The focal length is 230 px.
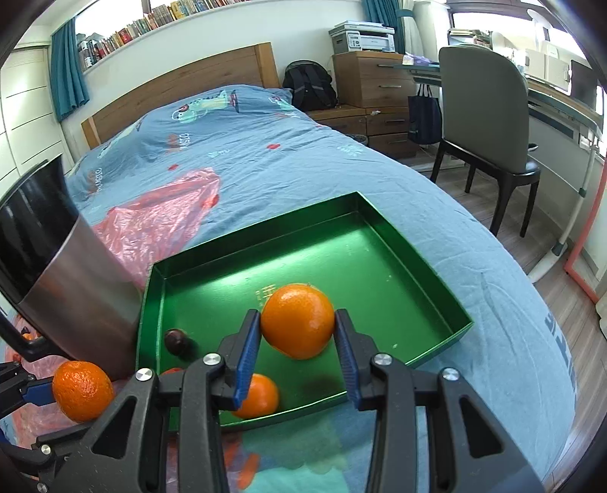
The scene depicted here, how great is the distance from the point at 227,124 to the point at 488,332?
3.973ft

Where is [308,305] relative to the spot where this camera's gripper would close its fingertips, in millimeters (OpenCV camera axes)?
(5, -13, -23)

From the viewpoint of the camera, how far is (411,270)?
221 mm

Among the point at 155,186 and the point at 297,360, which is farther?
the point at 155,186

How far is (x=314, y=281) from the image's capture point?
9.69 inches

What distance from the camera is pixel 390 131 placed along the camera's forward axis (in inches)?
55.63

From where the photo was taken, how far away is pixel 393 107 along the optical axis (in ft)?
4.263

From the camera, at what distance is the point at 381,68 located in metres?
1.098

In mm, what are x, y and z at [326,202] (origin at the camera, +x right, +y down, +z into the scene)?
(38, -68, 295)

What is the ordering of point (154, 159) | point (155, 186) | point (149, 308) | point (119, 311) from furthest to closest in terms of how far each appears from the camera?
point (154, 159) → point (155, 186) → point (149, 308) → point (119, 311)

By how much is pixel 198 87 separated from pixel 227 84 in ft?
0.678

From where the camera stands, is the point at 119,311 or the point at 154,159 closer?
the point at 119,311

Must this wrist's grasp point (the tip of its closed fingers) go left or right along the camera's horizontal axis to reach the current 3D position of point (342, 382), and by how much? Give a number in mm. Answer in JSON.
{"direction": "right", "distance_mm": 36}

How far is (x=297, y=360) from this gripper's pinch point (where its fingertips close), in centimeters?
8.1

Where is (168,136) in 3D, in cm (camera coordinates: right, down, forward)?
(-62.5, -57.8, 91.0)

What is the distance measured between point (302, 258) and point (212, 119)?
3.584 feet

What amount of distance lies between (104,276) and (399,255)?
0.313 m

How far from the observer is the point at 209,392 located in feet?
0.203

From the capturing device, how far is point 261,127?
0.875 meters

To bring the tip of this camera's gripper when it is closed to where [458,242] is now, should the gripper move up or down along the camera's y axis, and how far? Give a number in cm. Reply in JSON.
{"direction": "up", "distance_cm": 5.1}

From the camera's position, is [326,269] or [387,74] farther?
[387,74]

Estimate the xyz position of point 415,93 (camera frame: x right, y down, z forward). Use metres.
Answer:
(0.883, -1.194, 1.248)

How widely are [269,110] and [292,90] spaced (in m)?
0.434

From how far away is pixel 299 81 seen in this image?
125.9 cm

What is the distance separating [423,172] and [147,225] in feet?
5.240

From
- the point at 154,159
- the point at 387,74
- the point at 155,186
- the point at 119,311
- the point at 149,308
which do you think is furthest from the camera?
the point at 387,74

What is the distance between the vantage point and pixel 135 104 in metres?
1.119
